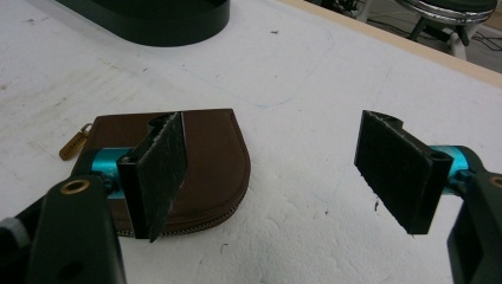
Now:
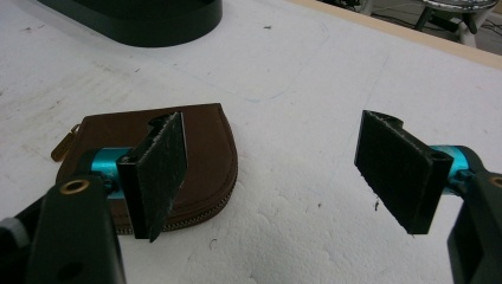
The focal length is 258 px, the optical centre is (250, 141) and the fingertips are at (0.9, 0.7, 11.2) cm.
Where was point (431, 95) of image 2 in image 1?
[431, 107]
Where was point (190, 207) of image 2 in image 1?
[204, 213]
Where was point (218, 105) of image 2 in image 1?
[230, 111]
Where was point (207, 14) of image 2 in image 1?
[216, 16]
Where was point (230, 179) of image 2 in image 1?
[243, 185]
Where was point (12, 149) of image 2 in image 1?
[18, 146]
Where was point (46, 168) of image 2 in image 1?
[55, 167]
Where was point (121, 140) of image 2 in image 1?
[134, 141]
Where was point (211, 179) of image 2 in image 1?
[225, 185]
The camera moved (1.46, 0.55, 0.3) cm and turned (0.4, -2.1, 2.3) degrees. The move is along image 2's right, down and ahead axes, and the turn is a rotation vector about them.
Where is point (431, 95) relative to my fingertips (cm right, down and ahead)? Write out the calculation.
Same point in image 1: (431, 107)
Lens distortion: small
Corrected for the turn = (431, 107) rotated by (-0.4, 2.1, -2.3) degrees = (444, 100)
Parallax in x = 444 − 431 = 13 px
Pixels from centre = 444 − 250 = 194 px
Depth = (focal length × move right − pixels from centre × move ahead) / parallax = (258 × 1.46 − 194 × 0.3) / 13 = (376.68 − 58.2) / 13 = 318.48 / 13 = 24.5 cm
Right of the camera ≈ 17.4 cm
Down from the camera ≈ -4.5 cm
Offset = (right, down, depth) − fingertips = (17.4, -4.5, 24.5) − (0.9, 0.7, 11.2) = (16.5, -5.2, 13.3) cm
Is that point where the fingertips would close? no
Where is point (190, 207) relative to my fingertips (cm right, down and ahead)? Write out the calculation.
Same point in image 1: (204, 213)
Lens distortion: small
Corrected for the turn = (204, 213) rotated by (-0.4, 2.1, -2.3) degrees = (217, 216)
Parallax in x = 217 − 190 = 27 px
Pixels from centre = 217 − 250 = -33 px
Depth = (focal length × move right − pixels from centre × move ahead) / parallax = (258 × 1.46 − (-33) × 0.3) / 27 = (376.68 − (-9.9)) / 27 = 386.58 / 27 = 14.3 cm
Right of the camera = (x − centre x) × depth / focal length = (190 − 250) × 14.3 / 258 = -3.3 cm
Down from the camera = (y − centre y) × depth / focal length = (207 − 141) × 14.3 / 258 = 3.7 cm
Offset = (right, down, depth) − fingertips = (-3.3, 3.7, 14.3) − (0.9, 0.7, 11.2) = (-4.2, 3.0, 3.1) cm
Is that point where the fingertips would close? no
